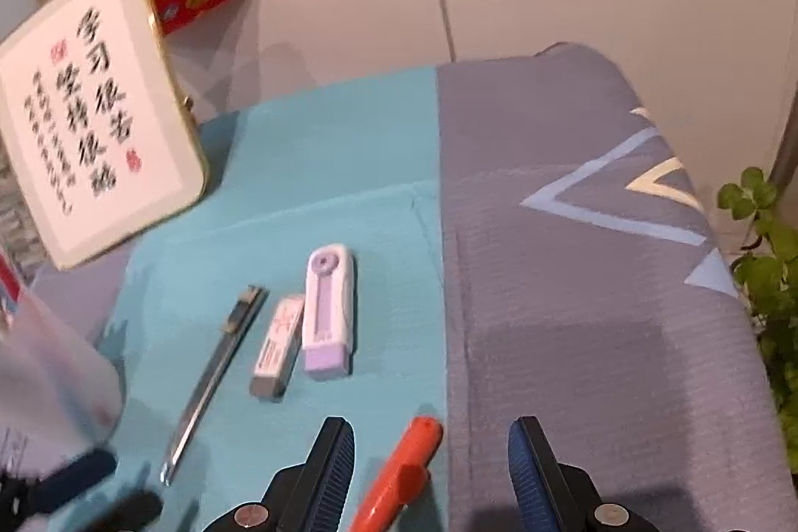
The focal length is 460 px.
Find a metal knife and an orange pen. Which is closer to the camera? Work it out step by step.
Metal knife: at (215, 376), depth ≈ 22.8 cm
Orange pen: at (397, 483), depth ≈ 17.2 cm
Depths: 17.2 < 22.8
Answer: orange pen
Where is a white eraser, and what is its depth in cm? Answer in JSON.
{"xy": [278, 350], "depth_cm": 21.9}
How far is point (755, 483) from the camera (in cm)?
14.6
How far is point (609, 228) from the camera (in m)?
0.235
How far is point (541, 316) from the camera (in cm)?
21.4
